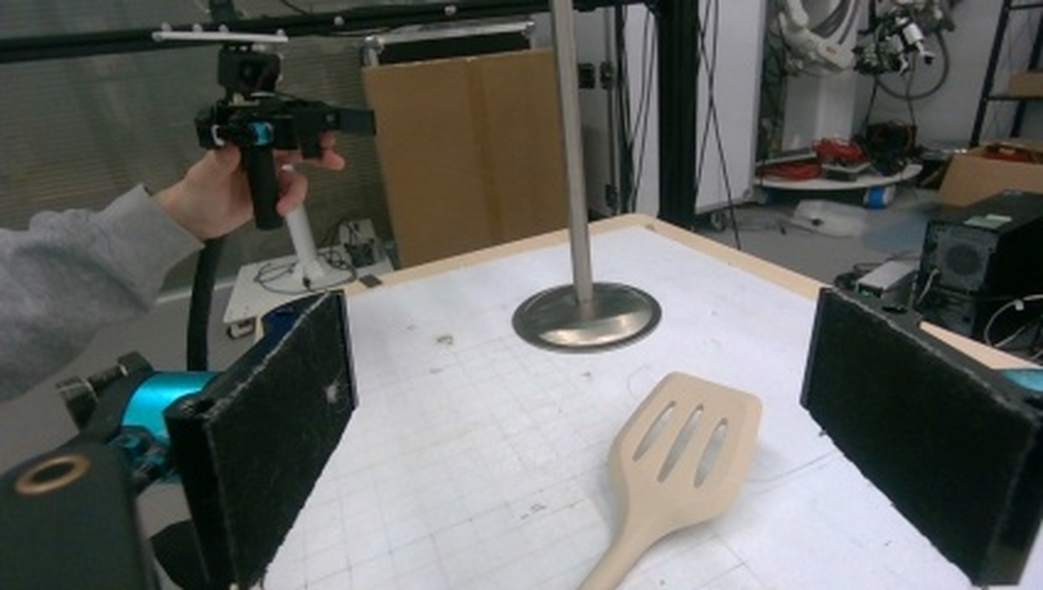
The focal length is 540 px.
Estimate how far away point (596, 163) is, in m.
2.408
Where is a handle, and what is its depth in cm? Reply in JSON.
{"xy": [259, 163], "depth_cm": 45.2}
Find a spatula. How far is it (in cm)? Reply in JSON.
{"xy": [685, 438], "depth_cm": 33.5}
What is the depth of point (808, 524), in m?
0.289
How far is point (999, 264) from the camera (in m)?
1.354
